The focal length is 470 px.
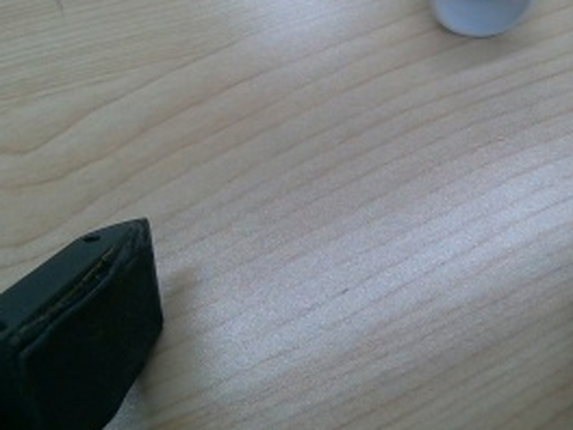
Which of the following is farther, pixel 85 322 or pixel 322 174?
pixel 322 174

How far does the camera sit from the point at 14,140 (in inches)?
4.83

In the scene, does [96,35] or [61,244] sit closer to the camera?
[61,244]

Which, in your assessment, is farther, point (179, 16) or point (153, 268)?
point (179, 16)

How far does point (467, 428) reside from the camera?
0.082 metres

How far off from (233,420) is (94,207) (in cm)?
5.7

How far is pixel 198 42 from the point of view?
13.2 cm

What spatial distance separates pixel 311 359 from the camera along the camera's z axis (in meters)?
0.091

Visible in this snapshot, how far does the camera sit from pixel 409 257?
0.098m

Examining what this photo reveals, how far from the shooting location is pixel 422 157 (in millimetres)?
108

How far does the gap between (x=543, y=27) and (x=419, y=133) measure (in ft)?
0.166

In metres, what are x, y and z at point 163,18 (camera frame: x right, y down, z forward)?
(-0.034, -0.055, 0.137)

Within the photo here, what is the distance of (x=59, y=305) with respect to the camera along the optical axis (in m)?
0.064

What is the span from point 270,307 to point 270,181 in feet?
0.097

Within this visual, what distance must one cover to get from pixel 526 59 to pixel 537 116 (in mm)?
18

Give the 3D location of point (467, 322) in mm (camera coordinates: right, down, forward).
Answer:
(36, 22, 90)

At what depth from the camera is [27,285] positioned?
0.220 feet

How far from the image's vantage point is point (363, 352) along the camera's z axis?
0.296 feet

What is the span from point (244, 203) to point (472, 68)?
68 millimetres

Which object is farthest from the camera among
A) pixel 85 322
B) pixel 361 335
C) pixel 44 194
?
pixel 44 194

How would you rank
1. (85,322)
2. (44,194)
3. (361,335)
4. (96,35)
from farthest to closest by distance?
(96,35) > (44,194) > (361,335) > (85,322)

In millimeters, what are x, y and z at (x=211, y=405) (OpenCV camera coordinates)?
(-14, 36, 90)

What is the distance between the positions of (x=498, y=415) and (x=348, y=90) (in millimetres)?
82
